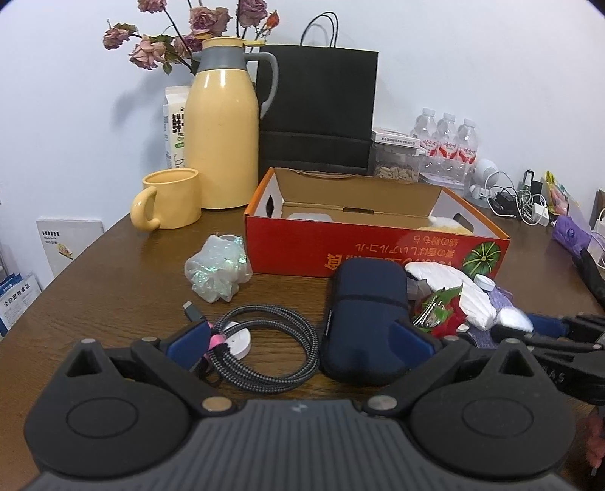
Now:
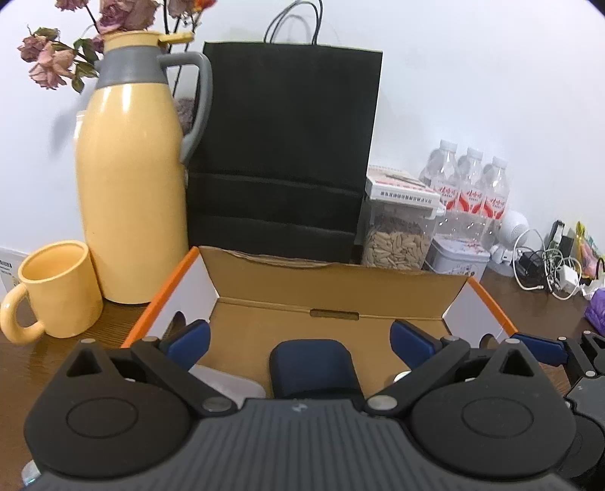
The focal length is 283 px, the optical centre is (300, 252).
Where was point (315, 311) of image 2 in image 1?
[346, 209]
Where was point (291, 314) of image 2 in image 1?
[331, 211]
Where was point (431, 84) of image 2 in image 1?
[414, 69]
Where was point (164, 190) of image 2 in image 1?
[250, 134]
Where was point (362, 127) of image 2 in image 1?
[367, 99]
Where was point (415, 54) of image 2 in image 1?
[402, 49]
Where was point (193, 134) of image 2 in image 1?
[269, 101]
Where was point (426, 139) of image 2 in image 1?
[412, 108]
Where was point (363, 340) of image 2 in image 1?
[378, 223]
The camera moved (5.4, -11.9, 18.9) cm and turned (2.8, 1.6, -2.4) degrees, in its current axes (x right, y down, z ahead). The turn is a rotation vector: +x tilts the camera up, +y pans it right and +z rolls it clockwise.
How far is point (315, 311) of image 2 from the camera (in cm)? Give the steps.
In image 1: (346, 209)
Lens distortion: small
Without the rotation = (346, 209) rotated by (-2.8, -1.6, 2.4) degrees = (339, 225)
Disparity in y = 225 - 311 = -86 px
Pixels from centre = 225 - 252 = -27 px
Depth = (focal length · move down - pixels from centre · move ahead) / disparity = (283 · (-11.9) - (-27) · 18.9) / (-86) = (-3367.7 - (-510.3)) / (-86) = -2857.4 / (-86) = 33.2 cm
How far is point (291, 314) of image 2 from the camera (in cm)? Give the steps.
In image 1: (331, 211)
Lens distortion: small
Without the rotation = (331, 211) rotated by (-2.8, -1.6, 2.4) degrees = (324, 226)
Disparity in y = 226 - 314 = -88 px
Pixels from centre = 226 - 252 = -26 px
Depth = (focal length · move down - pixels from centre · move ahead) / disparity = (283 · (-11.9) - (-26) · 18.9) / (-88) = (-3367.7 - (-491.4)) / (-88) = -2876.3 / (-88) = 32.7 cm
